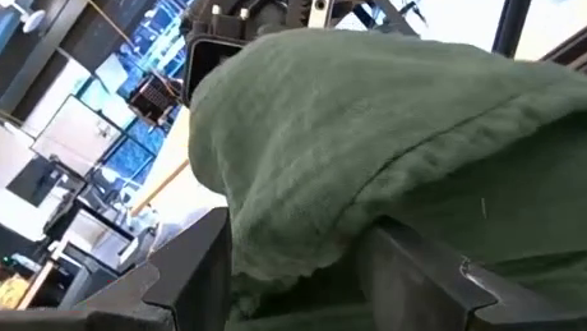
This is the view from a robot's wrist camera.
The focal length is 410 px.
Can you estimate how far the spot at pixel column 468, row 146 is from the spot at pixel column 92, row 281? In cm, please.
about 310.0 cm

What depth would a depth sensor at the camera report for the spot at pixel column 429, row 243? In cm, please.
about 8.4 cm

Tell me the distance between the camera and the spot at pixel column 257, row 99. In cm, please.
about 13.5 cm

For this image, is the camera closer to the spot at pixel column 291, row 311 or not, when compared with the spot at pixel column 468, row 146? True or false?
false

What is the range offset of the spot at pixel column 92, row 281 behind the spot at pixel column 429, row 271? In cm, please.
about 265.9 cm

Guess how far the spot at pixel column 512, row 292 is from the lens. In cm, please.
about 6.6 cm

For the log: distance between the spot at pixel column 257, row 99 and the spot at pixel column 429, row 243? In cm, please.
about 7.4 cm

